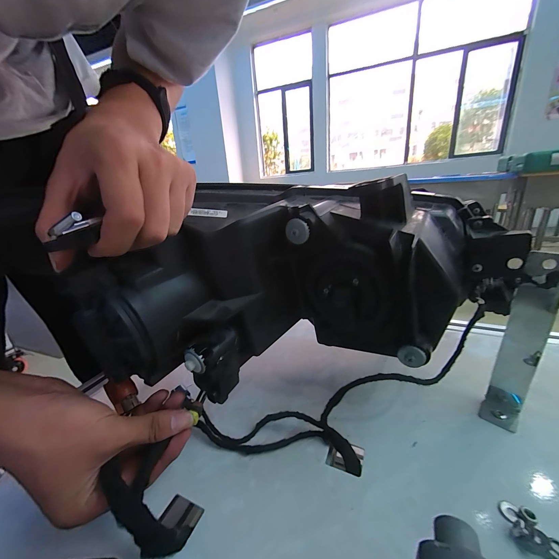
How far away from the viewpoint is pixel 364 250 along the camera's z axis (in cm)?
22.2

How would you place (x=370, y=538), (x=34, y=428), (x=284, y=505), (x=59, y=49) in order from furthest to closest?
(x=59, y=49), (x=284, y=505), (x=370, y=538), (x=34, y=428)

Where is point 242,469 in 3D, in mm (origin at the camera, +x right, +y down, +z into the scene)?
(-34, 176, 237)

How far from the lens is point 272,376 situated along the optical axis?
350mm

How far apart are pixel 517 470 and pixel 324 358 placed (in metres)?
0.21

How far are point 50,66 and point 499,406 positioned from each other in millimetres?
643

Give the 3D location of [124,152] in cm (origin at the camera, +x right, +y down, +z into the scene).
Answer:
(-9.1, -7.5, 14.9)

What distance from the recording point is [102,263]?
7.48 inches

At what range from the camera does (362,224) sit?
9.21 inches

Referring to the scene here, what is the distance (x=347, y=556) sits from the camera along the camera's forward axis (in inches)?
7.00

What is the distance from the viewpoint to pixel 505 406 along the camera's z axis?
0.27 meters

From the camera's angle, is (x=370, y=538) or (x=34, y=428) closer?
(x=34, y=428)

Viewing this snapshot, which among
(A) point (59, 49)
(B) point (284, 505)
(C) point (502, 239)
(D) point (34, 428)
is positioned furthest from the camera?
(A) point (59, 49)

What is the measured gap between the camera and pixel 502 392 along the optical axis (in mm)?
284

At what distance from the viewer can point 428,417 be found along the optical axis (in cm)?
27.5

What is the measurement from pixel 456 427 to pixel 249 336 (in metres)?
0.23

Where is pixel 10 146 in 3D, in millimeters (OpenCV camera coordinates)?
(-302, -149, 285)

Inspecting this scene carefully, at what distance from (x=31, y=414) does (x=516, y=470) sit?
37.7cm

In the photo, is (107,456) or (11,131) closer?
(107,456)

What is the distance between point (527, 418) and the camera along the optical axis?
10.26 inches

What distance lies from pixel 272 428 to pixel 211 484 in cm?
7.3

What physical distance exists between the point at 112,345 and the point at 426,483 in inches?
11.17

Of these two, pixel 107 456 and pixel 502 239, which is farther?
pixel 502 239
